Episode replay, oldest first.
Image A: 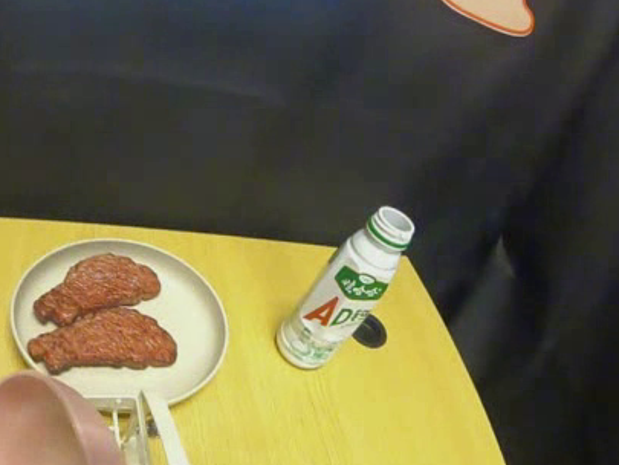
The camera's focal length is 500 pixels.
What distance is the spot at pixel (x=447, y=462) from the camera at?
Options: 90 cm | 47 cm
47 cm
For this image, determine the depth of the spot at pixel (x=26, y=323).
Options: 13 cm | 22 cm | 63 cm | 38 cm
38 cm
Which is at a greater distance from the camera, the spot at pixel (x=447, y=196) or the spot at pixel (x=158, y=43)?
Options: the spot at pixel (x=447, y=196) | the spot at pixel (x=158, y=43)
the spot at pixel (x=447, y=196)
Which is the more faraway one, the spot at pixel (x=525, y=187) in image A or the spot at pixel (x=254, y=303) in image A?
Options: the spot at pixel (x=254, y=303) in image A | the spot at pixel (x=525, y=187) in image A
the spot at pixel (x=525, y=187) in image A
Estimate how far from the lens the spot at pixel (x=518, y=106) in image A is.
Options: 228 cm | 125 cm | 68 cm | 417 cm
68 cm
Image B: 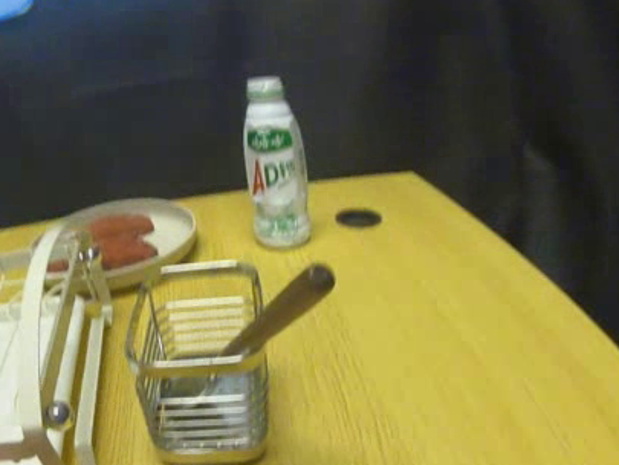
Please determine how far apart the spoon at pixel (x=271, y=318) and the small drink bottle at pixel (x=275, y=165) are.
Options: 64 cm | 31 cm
31 cm
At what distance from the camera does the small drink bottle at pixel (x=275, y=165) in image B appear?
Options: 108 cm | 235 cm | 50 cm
50 cm
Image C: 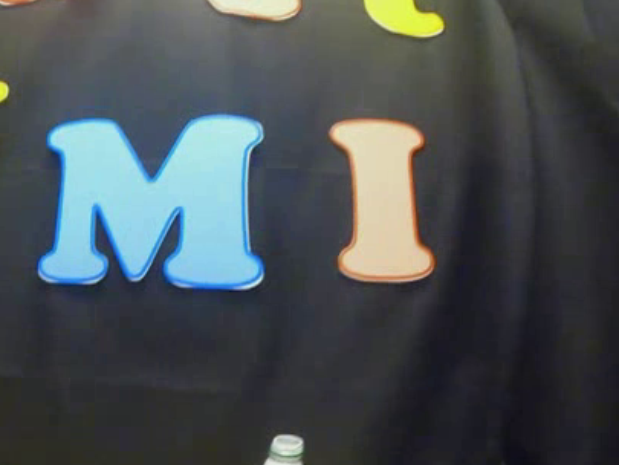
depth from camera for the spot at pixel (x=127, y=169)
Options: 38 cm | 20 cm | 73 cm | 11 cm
73 cm
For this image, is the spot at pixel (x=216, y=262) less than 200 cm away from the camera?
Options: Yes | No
Yes
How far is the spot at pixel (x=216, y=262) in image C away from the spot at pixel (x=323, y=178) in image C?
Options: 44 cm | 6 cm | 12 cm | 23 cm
23 cm
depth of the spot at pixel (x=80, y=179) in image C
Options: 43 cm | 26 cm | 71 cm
71 cm
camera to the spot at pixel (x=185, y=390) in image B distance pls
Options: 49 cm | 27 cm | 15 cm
27 cm
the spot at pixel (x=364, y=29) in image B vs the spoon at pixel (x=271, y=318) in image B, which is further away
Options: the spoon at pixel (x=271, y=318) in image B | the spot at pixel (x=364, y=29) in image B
the spot at pixel (x=364, y=29) in image B
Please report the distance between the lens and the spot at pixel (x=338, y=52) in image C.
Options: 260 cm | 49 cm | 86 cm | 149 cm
86 cm
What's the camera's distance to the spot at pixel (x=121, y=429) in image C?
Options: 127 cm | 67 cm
67 cm
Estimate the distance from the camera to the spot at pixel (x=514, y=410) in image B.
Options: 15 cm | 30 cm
30 cm
